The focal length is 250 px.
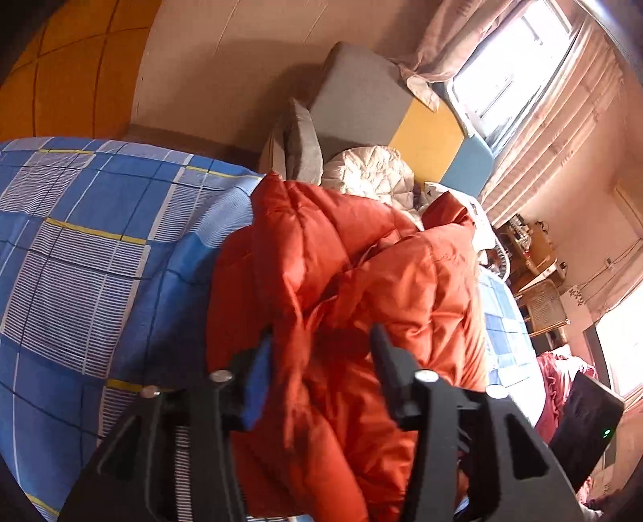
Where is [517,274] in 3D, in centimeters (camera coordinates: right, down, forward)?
(174.6, 5.3, 167.5)

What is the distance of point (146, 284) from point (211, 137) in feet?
4.096

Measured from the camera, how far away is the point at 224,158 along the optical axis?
1.160 meters

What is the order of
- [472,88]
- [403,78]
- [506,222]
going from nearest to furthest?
[403,78]
[472,88]
[506,222]

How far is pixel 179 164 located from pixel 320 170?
347mm

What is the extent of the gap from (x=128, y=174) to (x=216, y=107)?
40.78 inches

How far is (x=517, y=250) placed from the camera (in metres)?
1.507

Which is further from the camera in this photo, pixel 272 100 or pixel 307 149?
pixel 272 100

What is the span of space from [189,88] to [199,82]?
0.226 ft

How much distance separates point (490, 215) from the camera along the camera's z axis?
1.475m

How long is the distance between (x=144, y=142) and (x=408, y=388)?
1.494 meters

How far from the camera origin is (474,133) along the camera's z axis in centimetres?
97.7

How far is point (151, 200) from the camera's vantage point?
259mm

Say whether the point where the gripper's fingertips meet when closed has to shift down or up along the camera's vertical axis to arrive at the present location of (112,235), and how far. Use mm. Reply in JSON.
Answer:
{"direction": "up", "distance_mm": 72}

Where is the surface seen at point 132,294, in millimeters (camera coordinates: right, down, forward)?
(-184, 26, 192)

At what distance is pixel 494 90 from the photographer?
37.28 inches

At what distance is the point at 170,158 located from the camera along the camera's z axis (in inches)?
12.37

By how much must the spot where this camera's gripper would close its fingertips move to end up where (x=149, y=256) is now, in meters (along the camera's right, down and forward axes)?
(-0.183, -0.047, 0.091)

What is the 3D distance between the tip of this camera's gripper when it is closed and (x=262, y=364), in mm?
45

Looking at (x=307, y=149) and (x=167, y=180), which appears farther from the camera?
(x=307, y=149)

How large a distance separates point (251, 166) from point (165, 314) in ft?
3.921

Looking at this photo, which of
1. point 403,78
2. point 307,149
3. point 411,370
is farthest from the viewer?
point 403,78

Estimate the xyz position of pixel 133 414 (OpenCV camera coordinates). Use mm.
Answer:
(-57, 45, 49)

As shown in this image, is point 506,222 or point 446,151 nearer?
point 446,151

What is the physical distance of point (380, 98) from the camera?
80.3cm

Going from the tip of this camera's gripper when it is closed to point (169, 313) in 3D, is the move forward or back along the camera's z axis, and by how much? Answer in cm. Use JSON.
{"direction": "forward", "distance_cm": 7.1}

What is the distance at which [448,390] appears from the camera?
0.206 ft
